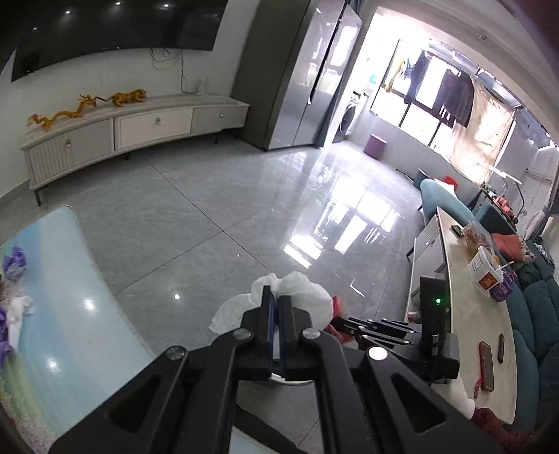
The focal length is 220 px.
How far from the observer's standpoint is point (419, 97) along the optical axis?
244.5cm

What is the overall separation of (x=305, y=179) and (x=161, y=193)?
3.604ft

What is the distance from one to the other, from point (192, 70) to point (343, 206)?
5.473ft

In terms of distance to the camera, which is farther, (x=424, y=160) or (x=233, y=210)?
(x=424, y=160)

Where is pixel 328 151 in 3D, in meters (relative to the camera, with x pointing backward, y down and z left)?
(-2.566, -1.083, -0.676)

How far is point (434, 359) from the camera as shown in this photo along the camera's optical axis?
142 millimetres

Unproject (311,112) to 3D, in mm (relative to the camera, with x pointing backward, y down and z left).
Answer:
(-1932, -1263, -360)

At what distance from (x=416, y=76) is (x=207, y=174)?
11.234ft

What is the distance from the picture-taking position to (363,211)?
160.3 centimetres

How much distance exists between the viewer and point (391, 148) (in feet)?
10.296

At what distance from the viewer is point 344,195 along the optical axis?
1.703m

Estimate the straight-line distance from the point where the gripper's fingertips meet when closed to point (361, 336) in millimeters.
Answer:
151

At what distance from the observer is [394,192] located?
2.289m

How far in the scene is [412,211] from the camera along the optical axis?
80.98 inches

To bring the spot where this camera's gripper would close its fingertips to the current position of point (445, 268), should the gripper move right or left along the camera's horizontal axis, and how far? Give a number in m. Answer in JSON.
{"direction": "right", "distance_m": 0.695}

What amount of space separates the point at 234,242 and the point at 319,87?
69.79 inches

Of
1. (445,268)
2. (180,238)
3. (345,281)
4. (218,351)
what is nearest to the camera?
(218,351)

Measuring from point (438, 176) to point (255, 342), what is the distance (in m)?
4.022

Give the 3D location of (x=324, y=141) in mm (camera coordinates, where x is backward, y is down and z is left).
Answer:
(-2424, -1160, -595)

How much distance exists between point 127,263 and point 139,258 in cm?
5.5

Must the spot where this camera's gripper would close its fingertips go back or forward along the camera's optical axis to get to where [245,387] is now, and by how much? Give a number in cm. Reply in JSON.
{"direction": "forward", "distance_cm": 40.9}

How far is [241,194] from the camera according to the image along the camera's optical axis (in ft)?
4.174

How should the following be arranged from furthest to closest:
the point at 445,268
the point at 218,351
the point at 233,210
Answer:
the point at 233,210
the point at 445,268
the point at 218,351

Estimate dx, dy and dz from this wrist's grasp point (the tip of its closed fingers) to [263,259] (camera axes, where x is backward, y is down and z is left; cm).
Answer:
(-82.1, 7.3, 5.7)

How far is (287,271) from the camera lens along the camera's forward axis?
3.091 ft

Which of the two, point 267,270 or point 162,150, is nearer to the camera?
point 267,270

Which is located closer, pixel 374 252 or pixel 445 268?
pixel 445 268
